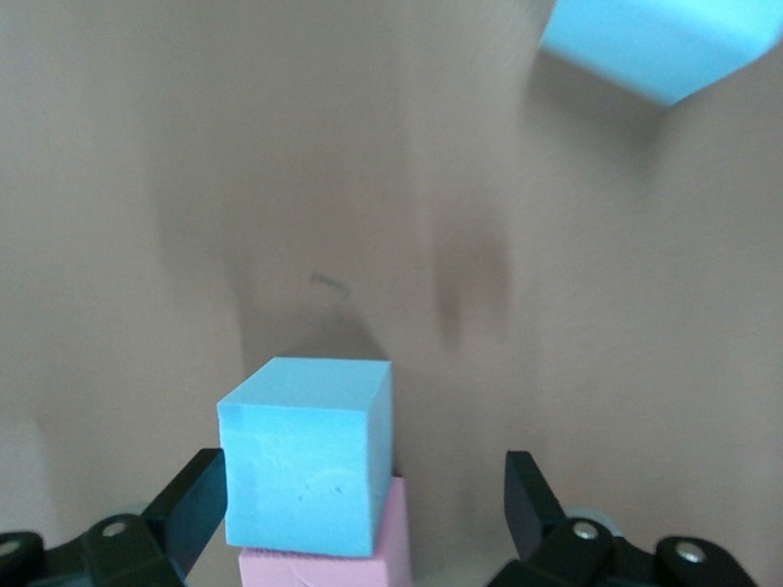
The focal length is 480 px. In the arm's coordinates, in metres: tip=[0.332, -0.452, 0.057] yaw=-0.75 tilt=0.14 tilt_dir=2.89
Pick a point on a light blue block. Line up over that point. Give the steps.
Light blue block: pixel (313, 471)
Spot straight below the gripper: (370, 463)
Error right in the image: about -0.021 m
Error up in the image: about -0.003 m
Image right, in the arm's axes = (cos(yaw), sin(yaw)) = (cos(-0.75), sin(-0.75)) = (0.732, -0.682)
Image up, in the arm's axes = (-sin(yaw), cos(yaw)) = (0.682, 0.732)
Move = error right * image right + error up * image up = -0.021 * (0.732, -0.682) + (-0.003) * (0.682, 0.732) = (-0.017, 0.012) m
Target = tip + move = (0.332, -0.452) + (-0.017, 0.012) = (0.315, -0.440) m
Length of the move = sqrt((-0.017)^2 + 0.012^2) = 0.021 m
Lined up to begin with (within 0.02 m)? 0.021 >= 0.02, so no
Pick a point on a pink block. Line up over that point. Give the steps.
Pink block: pixel (332, 569)
Spot straight below the gripper: (370, 463)
Error right in the image: about -0.016 m
Error up in the image: about -0.044 m
Image right, in the arm's axes = (cos(yaw), sin(yaw)) = (cos(-0.75), sin(-0.75)) = (0.732, -0.682)
Image up, in the arm's axes = (-sin(yaw), cos(yaw)) = (0.682, 0.732)
Move = error right * image right + error up * image up = -0.016 * (0.732, -0.682) + (-0.044) * (0.682, 0.732) = (-0.042, -0.021) m
Target = tip + move = (0.332, -0.452) + (-0.042, -0.021) = (0.290, -0.473) m
Length of the move = sqrt((-0.042)^2 + (-0.021)^2) = 0.047 m
Lined up to begin with (within 0.02 m)? 0.047 >= 0.02, so no
